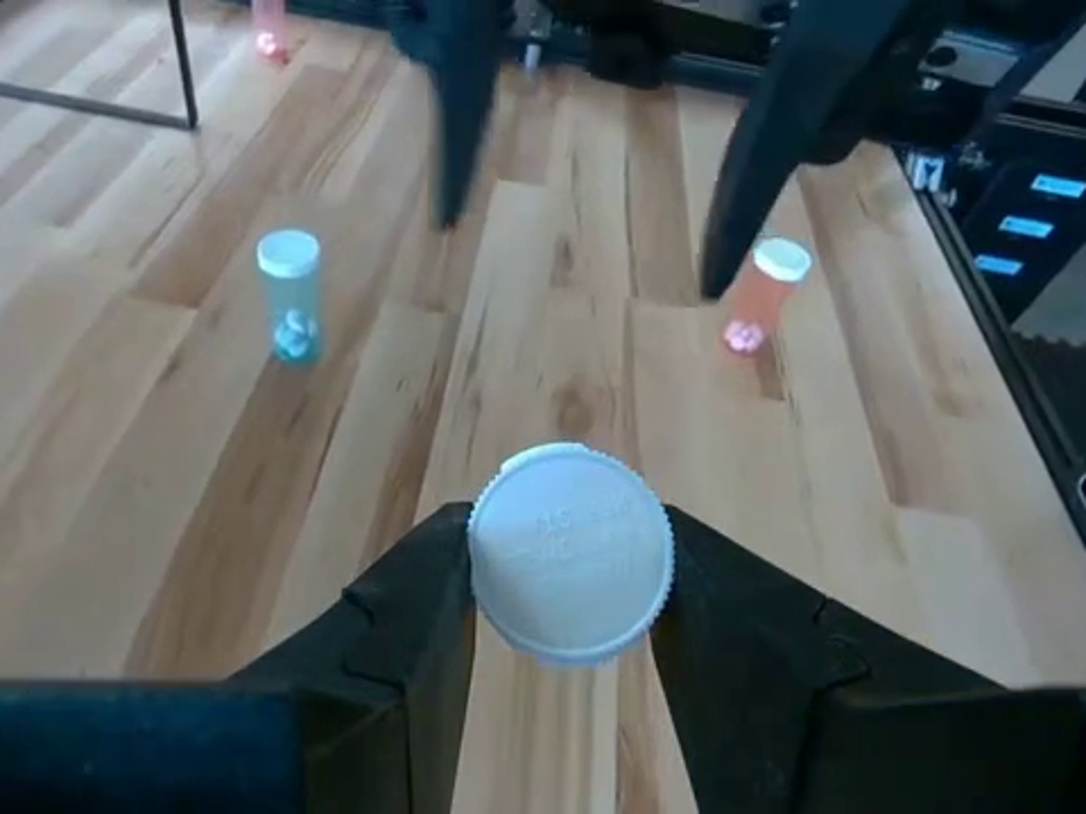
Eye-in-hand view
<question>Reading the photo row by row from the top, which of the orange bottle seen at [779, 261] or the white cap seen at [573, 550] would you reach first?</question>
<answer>The orange bottle</answer>
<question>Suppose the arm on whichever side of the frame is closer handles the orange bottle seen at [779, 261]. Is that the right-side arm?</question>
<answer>Yes</answer>
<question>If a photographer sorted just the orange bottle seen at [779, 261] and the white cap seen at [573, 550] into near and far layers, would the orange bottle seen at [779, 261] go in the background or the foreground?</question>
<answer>The background</answer>
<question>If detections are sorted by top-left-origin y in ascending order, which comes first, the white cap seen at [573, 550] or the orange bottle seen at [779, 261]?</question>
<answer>The orange bottle</answer>
